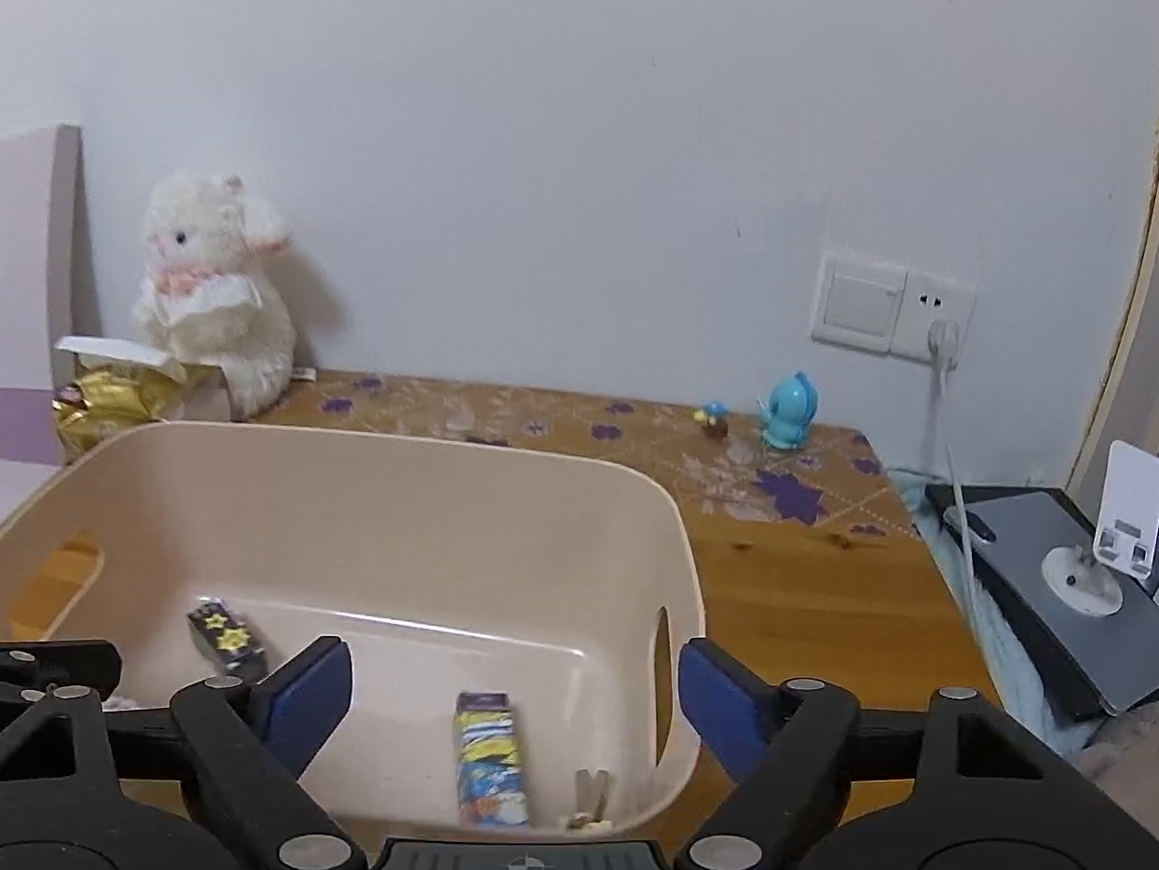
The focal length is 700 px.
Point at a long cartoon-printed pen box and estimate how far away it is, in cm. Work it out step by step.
Position in the image: (490, 780)
Endpoints: (458, 763), (519, 756)
Size in the image = sqrt((519 - 458)^2 + (763 - 756)^2) = 61 px
True size ≈ 2.6 cm
Depth = focal length * true size / size in the image = 700 * 2.6 / 61 = 29.8 cm
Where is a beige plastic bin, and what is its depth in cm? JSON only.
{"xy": [521, 573], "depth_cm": 36.1}
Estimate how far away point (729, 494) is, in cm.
53.7
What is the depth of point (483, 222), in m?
0.61
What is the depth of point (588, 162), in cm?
57.1
